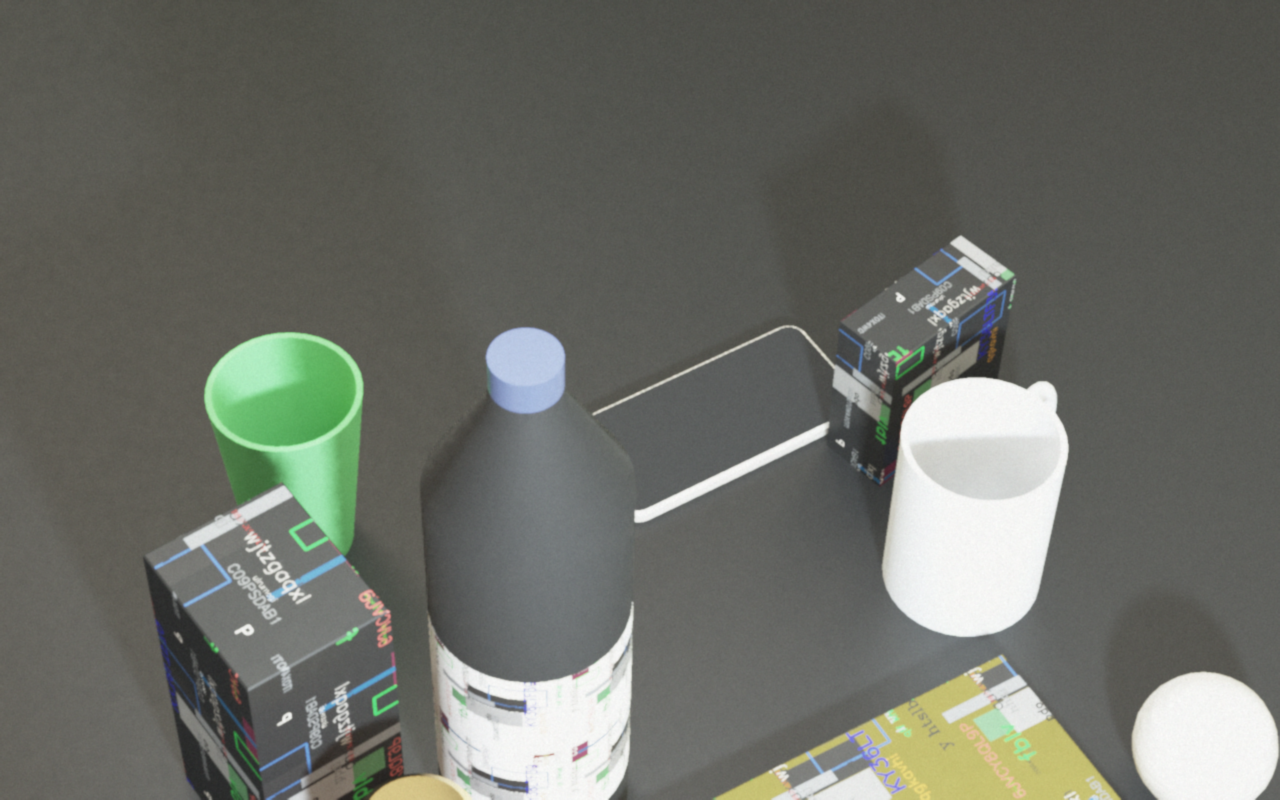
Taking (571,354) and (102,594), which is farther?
(571,354)

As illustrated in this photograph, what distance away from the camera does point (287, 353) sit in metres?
1.325

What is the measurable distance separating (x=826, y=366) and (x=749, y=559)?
0.431 feet

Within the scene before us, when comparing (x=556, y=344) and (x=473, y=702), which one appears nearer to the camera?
(x=556, y=344)

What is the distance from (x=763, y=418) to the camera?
142.6cm

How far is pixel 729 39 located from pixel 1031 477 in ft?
1.335

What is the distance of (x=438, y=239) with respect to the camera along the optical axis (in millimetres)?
1518

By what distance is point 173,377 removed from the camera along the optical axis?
1.448 meters

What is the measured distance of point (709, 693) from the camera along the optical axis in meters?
1.322

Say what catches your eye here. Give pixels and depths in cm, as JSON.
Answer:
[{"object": "bottle", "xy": [530, 586], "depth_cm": 108.5}, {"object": "box", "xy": [275, 658], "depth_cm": 111.7}]

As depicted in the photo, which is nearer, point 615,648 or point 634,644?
point 615,648

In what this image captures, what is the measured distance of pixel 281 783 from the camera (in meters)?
1.169

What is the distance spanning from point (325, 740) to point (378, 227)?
430mm

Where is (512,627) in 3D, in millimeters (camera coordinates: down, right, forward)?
(93, -52, 1107)

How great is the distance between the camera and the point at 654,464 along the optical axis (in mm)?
1404

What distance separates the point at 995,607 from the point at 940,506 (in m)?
0.080

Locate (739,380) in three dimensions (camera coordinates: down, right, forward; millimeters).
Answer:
(-10, 53, 1443)

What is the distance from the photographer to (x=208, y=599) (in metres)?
1.136
